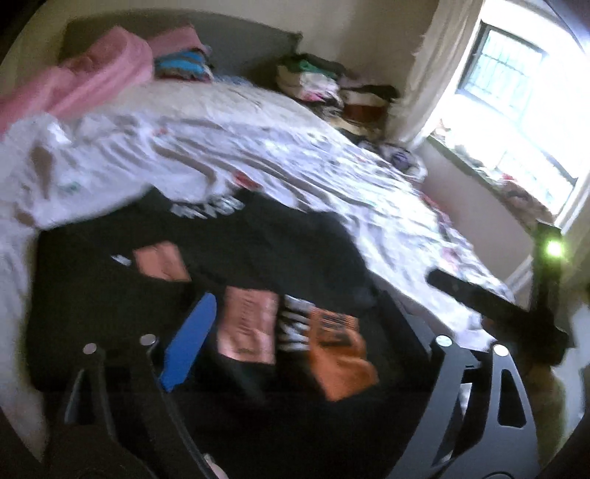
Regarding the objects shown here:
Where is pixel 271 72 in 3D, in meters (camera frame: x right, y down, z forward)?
(-0.201, -1.403, 1.591)

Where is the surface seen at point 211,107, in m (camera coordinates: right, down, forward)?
(-0.318, -0.487, 0.732)

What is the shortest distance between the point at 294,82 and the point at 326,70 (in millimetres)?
284

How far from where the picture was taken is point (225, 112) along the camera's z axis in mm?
724

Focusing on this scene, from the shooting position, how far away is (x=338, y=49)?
69.96 inches

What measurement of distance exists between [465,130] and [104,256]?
8.302ft

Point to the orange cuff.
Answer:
[341, 354]

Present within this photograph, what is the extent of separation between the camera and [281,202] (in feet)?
1.164

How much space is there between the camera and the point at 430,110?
136.5cm

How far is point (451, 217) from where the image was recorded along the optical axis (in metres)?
1.520

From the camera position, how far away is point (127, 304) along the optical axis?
139 millimetres

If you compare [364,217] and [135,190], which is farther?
[364,217]

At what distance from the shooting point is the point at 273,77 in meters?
1.631

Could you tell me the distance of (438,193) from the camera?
160.1cm

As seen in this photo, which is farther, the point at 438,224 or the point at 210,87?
the point at 210,87

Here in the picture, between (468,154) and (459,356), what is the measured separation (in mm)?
2113

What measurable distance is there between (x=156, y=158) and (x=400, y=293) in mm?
443

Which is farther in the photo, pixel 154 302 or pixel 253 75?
pixel 253 75
